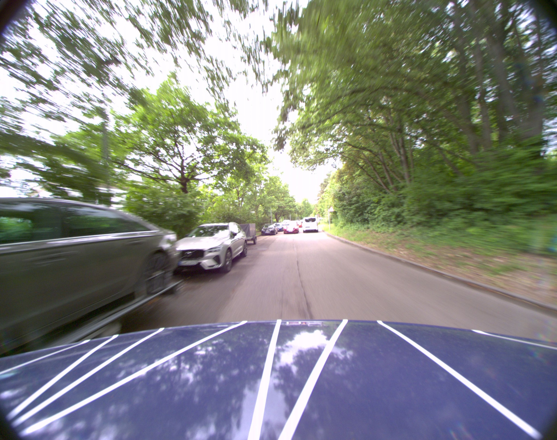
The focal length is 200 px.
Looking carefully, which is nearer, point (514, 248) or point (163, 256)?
point (163, 256)

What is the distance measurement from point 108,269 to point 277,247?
10.8 m

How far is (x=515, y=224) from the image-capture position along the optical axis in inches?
217

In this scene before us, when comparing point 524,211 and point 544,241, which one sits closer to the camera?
point 544,241

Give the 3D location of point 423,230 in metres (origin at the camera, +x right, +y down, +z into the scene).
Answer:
(6.45, 0.39, 8.79)

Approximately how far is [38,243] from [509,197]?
9803 millimetres

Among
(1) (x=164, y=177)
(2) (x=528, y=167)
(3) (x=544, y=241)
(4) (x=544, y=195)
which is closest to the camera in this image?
(3) (x=544, y=241)

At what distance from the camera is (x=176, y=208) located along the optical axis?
862 centimetres

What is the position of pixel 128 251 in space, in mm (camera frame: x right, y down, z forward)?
(-2063, 395, 2665)

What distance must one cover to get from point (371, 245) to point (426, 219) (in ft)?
9.41

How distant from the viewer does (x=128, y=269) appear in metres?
2.58

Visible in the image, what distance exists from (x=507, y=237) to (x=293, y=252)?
792cm

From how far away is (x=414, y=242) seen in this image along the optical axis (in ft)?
28.4

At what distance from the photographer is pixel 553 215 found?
526cm

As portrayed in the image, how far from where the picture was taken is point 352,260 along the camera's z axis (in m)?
8.22

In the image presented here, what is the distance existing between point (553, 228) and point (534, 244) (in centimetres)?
62

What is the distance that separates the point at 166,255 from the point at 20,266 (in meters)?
1.85

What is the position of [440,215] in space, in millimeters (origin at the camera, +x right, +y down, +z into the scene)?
(6725, -297, 8180)

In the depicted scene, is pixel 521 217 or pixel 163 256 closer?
pixel 163 256

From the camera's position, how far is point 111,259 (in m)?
2.32

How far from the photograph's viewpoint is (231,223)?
2018cm

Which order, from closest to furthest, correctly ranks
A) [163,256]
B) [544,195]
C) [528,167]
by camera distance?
[163,256] → [544,195] → [528,167]

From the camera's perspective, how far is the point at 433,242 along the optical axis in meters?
7.63
